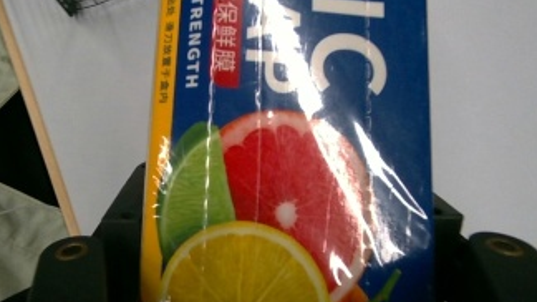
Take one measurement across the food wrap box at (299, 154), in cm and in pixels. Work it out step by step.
Physical span ≈ 5.7 cm
Edge pixels: (149, 154), (430, 154)
Apparent span = 430 − 149 = 281 px
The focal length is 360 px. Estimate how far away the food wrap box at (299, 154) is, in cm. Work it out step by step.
Depth = focal length × physical span / apparent span = 360 × 5.7 / 281 = 7.3 cm
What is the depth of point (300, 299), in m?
0.069
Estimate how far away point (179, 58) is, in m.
0.076
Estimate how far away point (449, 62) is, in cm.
28.4
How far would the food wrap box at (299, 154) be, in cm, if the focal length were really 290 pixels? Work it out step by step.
Depth = focal length × physical span / apparent span = 290 × 5.7 / 281 = 5.9 cm
